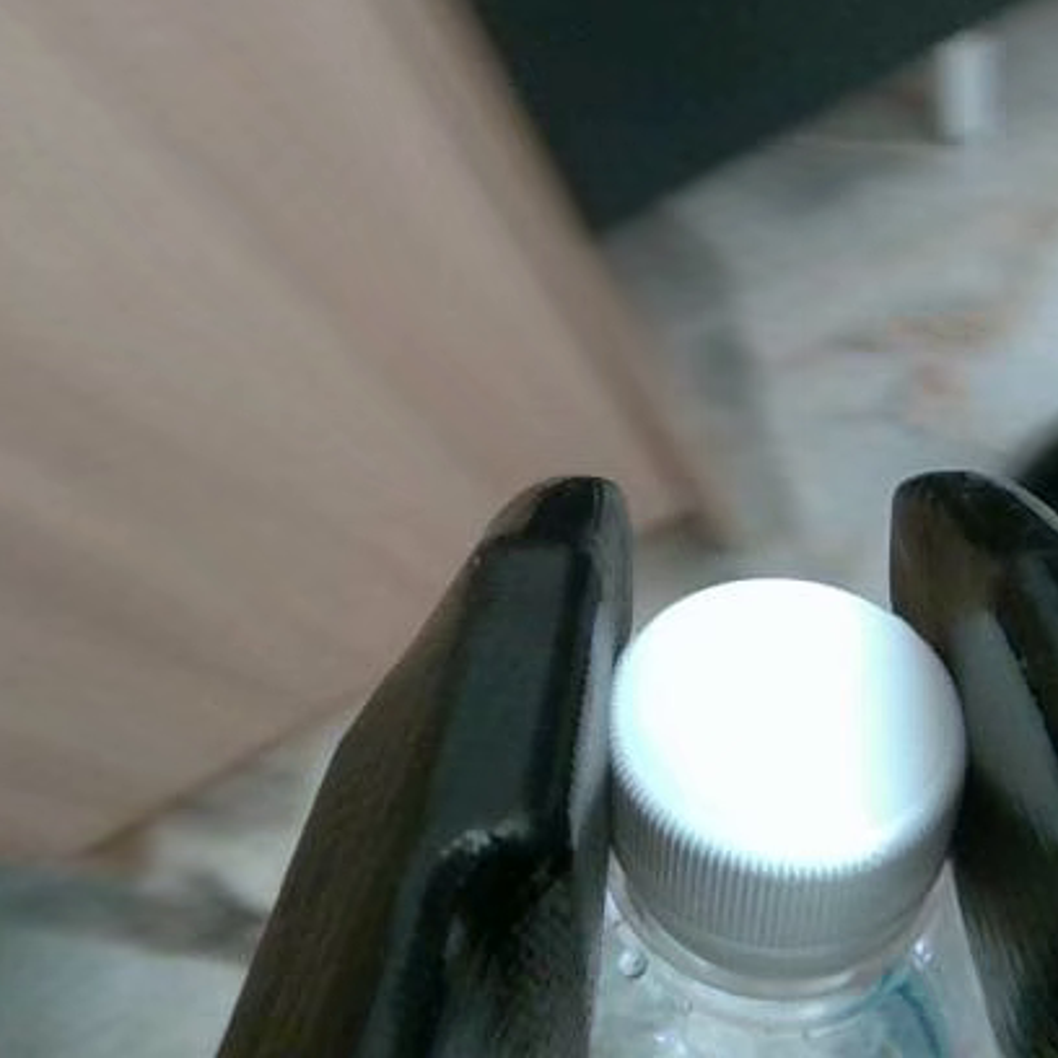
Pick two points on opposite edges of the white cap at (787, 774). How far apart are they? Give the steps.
Actual size ≈ 2.9 cm
Edges: (787, 582), (787, 976)
Size in pixels = 976 - 582 = 394 px
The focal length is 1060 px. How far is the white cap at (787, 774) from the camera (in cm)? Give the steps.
Distance = focal length × actual size / size in pixels = 1060 × 2.9 / 394 = 7.8 cm
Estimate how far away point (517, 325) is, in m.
0.527
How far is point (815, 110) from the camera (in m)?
0.739
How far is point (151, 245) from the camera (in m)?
0.410
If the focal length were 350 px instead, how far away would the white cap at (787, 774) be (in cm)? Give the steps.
Distance = focal length × actual size / size in pixels = 350 × 2.9 / 394 = 2.6 cm
